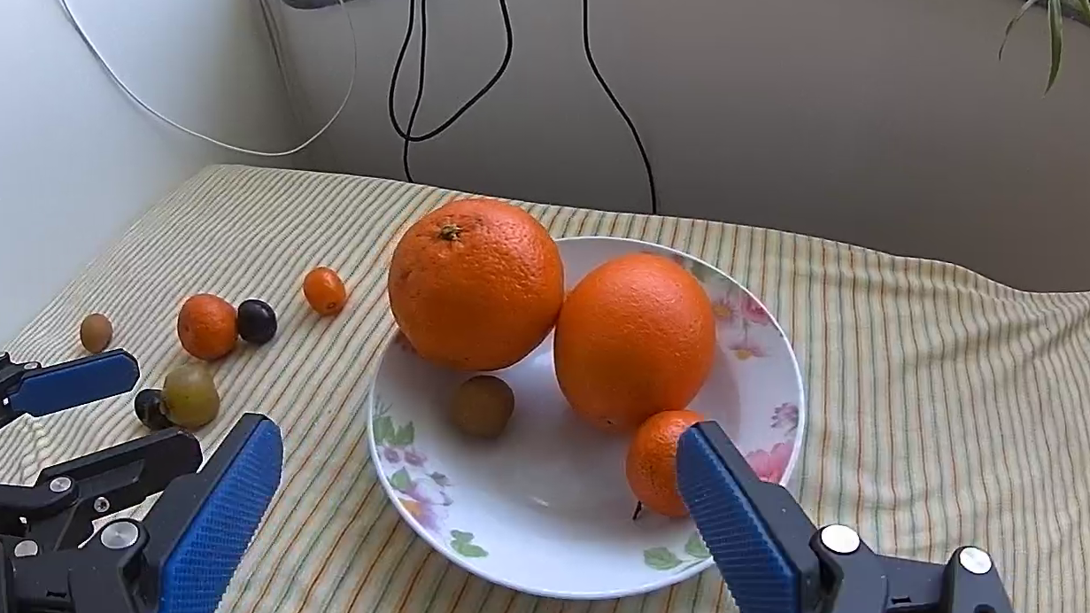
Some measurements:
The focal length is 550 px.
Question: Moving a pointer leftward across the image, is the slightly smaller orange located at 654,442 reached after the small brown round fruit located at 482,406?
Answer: no

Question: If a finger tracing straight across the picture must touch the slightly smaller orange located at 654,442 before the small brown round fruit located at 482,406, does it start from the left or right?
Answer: right

